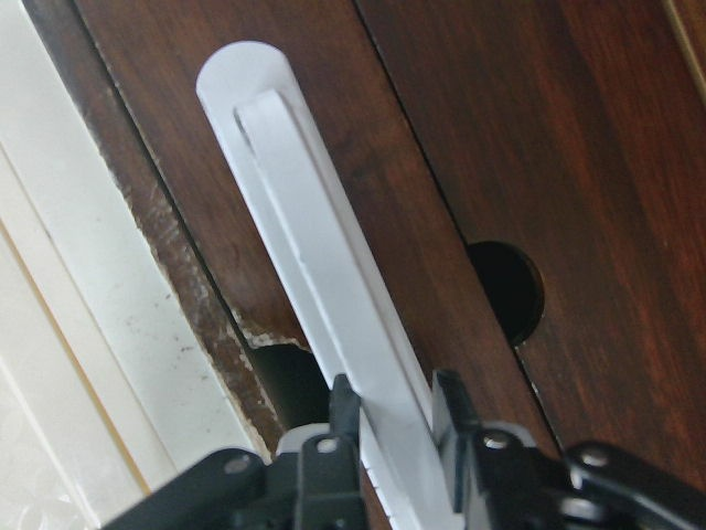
**Question:** How big is the depth gap between the spot at x=199, y=23 and the spot at x=461, y=504?
**Answer:** 4.4 cm

**Question:** Depth of the spot at x=629, y=367 from the viewer?
**Answer:** 18.2 cm

**Question:** Estimate the distance from the camera to the spot at x=111, y=212.
**Answer:** 16.7 cm

**Question:** how far between the spot at x=44, y=495 and the spot at x=629, y=367
**Answer:** 20.6 cm

**Question:** Estimate the distance from the camera to the spot at x=44, y=495.
**Answer:** 17.3 cm

**Question:** The spot at x=72, y=332 is how far from the camera?
**Answer:** 16.9 cm

